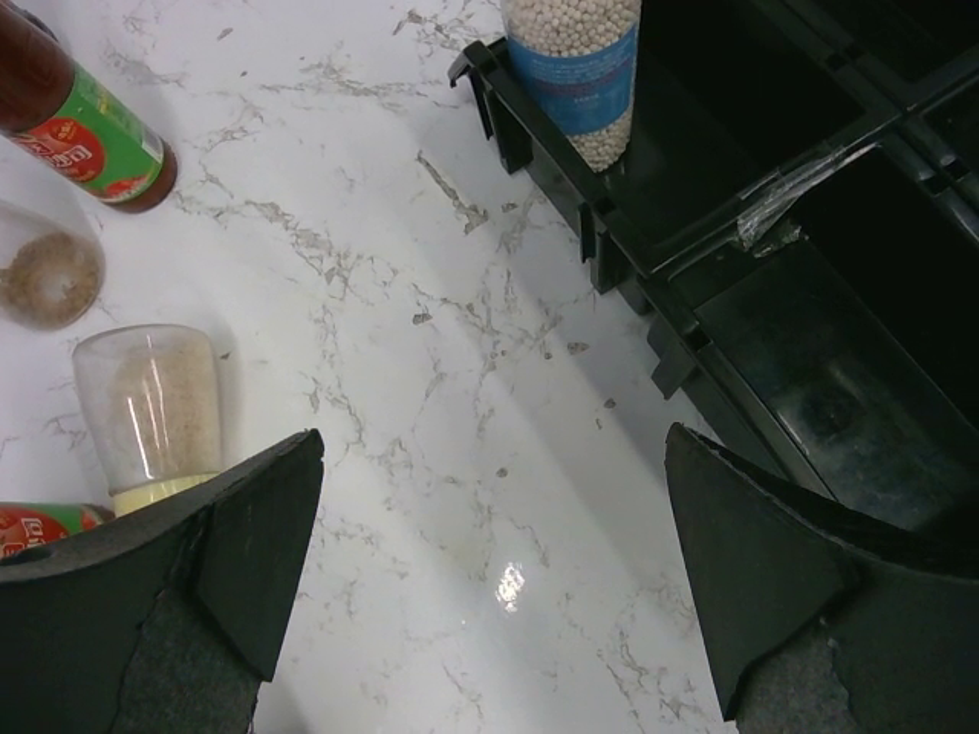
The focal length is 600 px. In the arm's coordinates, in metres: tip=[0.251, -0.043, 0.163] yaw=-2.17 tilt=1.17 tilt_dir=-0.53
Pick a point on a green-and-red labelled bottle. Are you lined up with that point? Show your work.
Green-and-red labelled bottle: pixel (58, 113)
Going straight down, the gripper lands at: (548, 492)
Gap right in the image ≈ -0.227 m
Gap up in the image ≈ 0.179 m
Image right, in the arm's axes = (cos(yaw), sin(yaw)) = (cos(-2.17), sin(-2.17)) = (-0.564, -0.826)
Image up, in the arm's axes = (-sin(yaw), cos(yaw)) = (0.826, -0.564)
Move = gap right * image right + gap up * image up = -0.227 * (-0.564, -0.826) + 0.179 * (0.826, -0.564) = (0.276, 0.087) m
Target = tip + move = (0.251, -0.043) + (0.276, 0.087) = (0.527, 0.044) m
Length of the move = sqrt(0.276^2 + 0.087^2) = 0.289 m
Lined up (within 0.02 m)? 0.289 >= 0.02, so no
